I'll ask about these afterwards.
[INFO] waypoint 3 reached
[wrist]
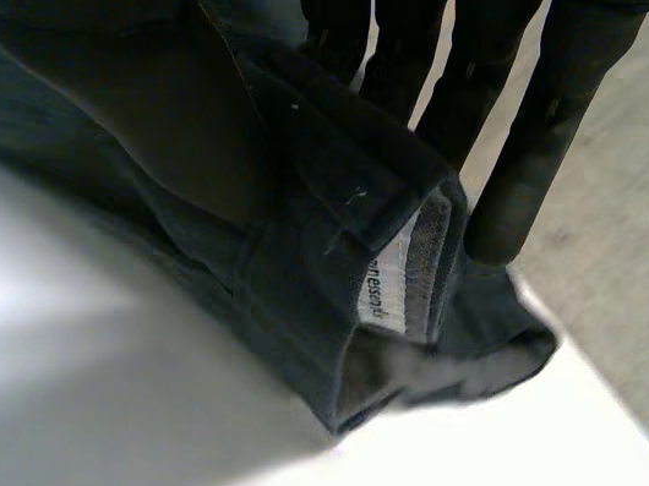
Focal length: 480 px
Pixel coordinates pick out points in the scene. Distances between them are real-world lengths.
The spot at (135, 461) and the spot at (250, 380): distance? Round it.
~2 inches
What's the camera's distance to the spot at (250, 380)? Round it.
Somewhere near 8 inches.
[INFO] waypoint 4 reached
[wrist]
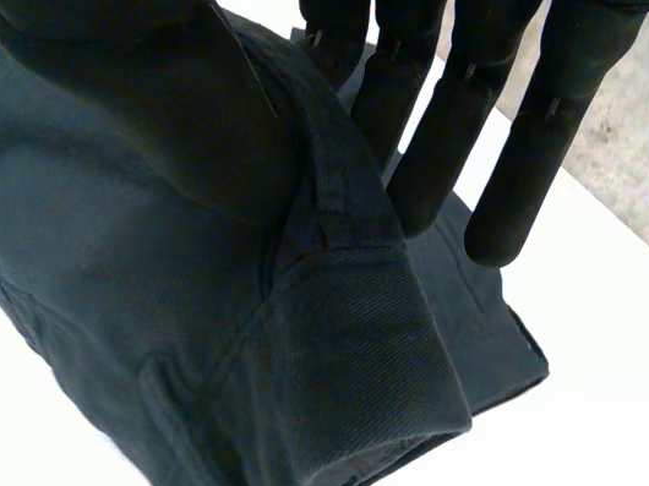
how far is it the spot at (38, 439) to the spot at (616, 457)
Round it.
Close to 14 inches.
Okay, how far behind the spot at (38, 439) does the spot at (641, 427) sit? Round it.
7 inches farther.
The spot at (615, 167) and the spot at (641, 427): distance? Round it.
They're about 16 inches apart.
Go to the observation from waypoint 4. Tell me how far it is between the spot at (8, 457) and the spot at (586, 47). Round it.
I'd say 9 inches.
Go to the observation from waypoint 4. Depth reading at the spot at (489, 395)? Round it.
Somewhere near 12 inches.
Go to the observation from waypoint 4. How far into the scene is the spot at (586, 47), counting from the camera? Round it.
Estimated at 4 inches.
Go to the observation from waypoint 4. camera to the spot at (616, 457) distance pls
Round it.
Looks like 13 inches.
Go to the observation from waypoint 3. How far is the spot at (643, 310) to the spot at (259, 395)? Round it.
About 21 inches, straight-line.
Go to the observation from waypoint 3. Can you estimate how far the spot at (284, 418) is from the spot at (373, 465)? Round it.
Around 2 inches.
